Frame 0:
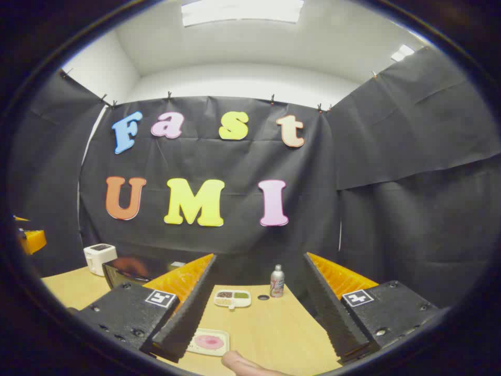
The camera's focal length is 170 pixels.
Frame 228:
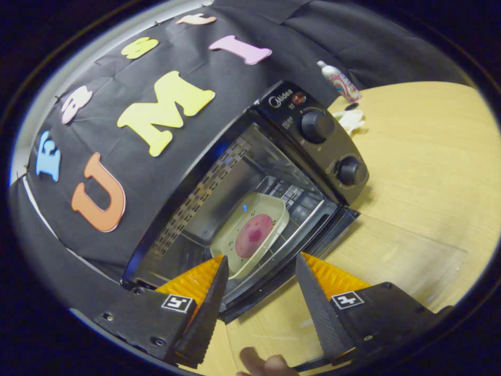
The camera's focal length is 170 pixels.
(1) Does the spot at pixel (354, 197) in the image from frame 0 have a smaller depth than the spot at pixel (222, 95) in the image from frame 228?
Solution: no
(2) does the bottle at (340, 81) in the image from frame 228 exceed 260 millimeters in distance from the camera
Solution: yes
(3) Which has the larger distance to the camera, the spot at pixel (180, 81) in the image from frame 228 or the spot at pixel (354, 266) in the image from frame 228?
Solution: the spot at pixel (180, 81) in the image from frame 228
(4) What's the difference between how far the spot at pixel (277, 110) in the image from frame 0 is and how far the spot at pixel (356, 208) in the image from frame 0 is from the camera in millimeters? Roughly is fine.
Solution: 332 millimeters
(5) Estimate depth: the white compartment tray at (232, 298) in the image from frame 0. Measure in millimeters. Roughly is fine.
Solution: 574 millimeters
